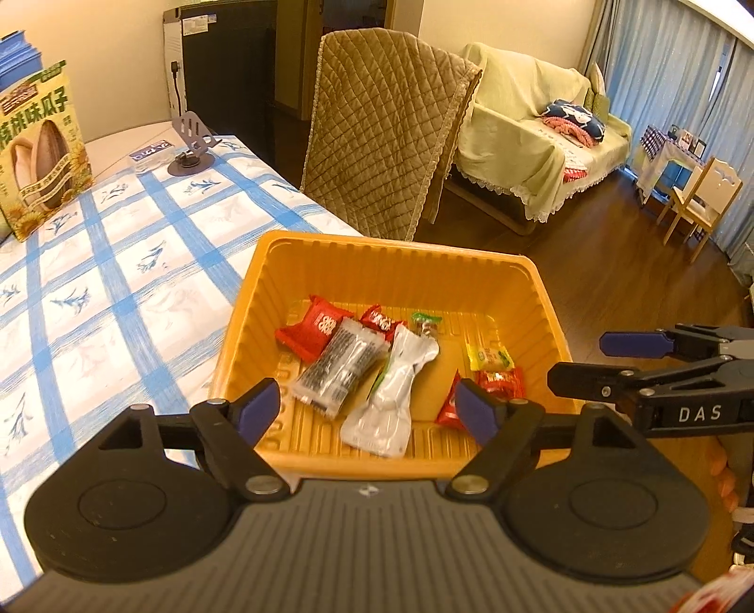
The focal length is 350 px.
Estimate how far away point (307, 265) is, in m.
0.333
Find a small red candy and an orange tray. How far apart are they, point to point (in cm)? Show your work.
Small red candy: pixel (307, 337), depth ≈ 30.3 cm
Orange tray: pixel (490, 299), depth ≈ 35.5 cm
Difference in the image plane ≈ 18.5 cm
Depth difference = 35.5 − 30.3 = 5.2 cm
Distance = √(difference in the image plane² + depth difference²) = √(18.5² + 5.2²) = 19.2 cm
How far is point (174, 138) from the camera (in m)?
0.595
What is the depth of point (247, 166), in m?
0.531
